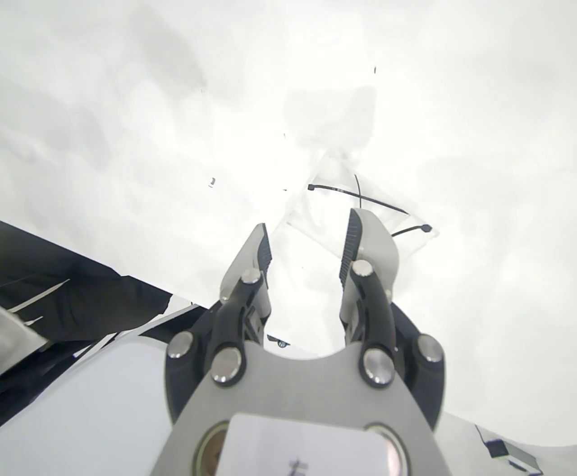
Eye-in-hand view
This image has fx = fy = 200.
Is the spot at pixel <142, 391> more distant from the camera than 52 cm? no
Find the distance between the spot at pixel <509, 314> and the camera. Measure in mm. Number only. 191
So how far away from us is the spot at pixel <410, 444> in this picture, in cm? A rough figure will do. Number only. 5
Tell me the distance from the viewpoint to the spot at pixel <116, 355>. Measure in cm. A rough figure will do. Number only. 30
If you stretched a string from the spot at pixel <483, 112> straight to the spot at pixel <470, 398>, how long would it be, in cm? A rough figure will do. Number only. 33
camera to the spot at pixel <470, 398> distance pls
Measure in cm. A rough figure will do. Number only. 25
